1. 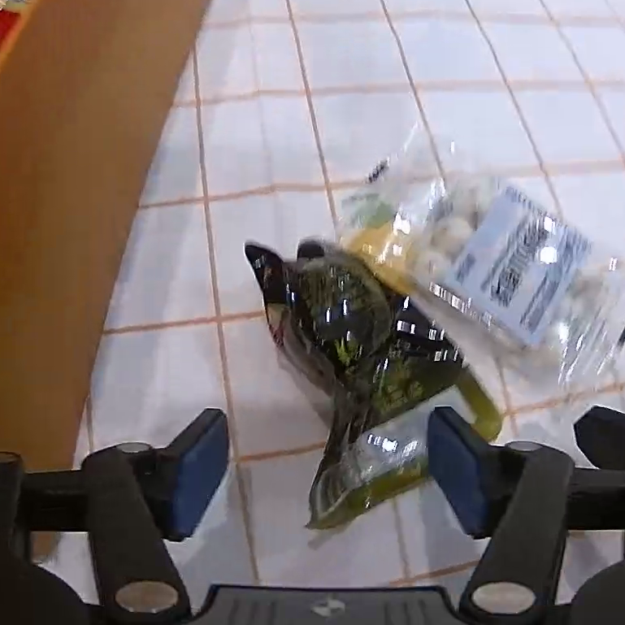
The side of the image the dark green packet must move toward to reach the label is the right.
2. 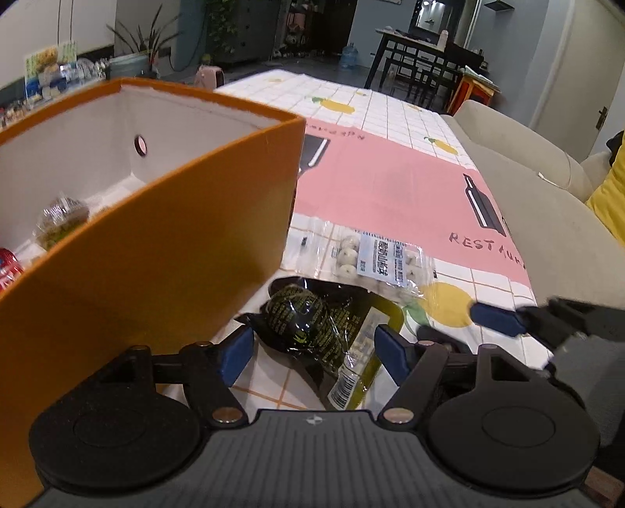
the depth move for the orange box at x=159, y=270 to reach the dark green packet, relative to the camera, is farther
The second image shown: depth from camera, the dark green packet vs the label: closer
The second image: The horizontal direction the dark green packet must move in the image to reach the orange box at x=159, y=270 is left.
